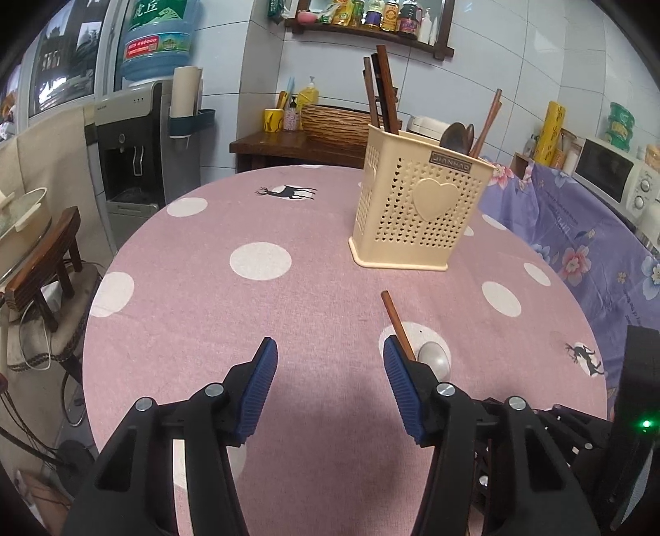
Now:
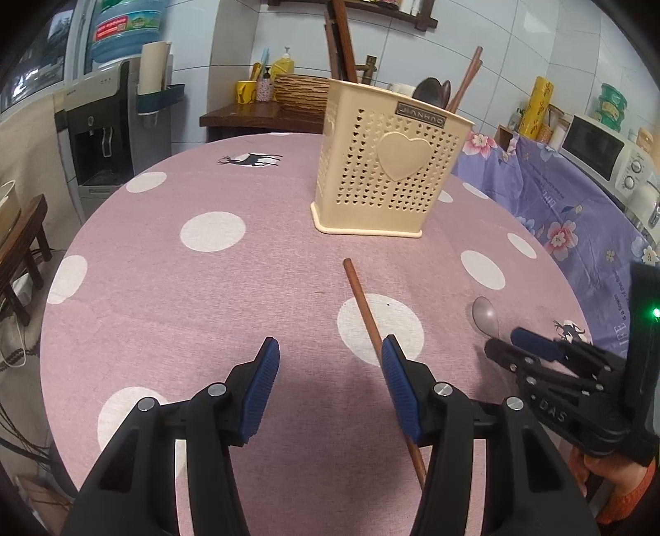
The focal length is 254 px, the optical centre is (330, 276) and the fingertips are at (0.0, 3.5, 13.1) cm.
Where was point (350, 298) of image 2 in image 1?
[388, 326]
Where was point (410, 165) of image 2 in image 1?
[440, 207]
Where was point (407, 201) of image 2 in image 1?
[436, 238]
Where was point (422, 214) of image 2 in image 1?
[448, 250]
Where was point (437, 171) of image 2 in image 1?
[463, 212]
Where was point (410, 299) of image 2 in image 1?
[439, 326]
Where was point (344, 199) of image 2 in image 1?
[382, 237]
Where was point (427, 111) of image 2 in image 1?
[456, 159]
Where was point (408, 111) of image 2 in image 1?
[440, 159]
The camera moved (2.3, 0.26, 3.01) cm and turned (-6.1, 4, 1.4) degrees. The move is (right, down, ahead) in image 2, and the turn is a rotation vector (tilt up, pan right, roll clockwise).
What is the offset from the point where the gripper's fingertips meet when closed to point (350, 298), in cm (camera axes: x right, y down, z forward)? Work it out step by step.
Match in image 1: (388, 326)
Lens distortion: too large to triangulate
Depth ~ 20.9 cm
Right of the camera = (x - centre x) * depth / focal length = (350 - 330) * 20.9 / 254 = 1.6 cm
Down from the camera = (y - centre y) * depth / focal length = (298 - 276) * 20.9 / 254 = 1.8 cm
From the fingertips = (right, down, depth) - fingertips = (1.6, 1.8, 20.9) - (0.0, 3.5, 13.1) = (1.6, -1.7, 7.8) cm
If I closed now, would that point be between the fingertips? no
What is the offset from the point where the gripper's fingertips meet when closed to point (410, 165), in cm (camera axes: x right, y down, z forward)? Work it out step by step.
Match in image 1: (440, 207)
Lens distortion: too large to triangulate
Depth ~ 21.9 cm
Right of the camera ~ 7.6 cm
Down from the camera ~ -10.7 cm
From the fingertips = (right, down, depth) - fingertips = (7.6, -10.7, 21.9) - (0.0, 3.5, 13.1) = (7.6, -14.2, 8.8) cm
If I closed now, would that point be between the fingertips? no
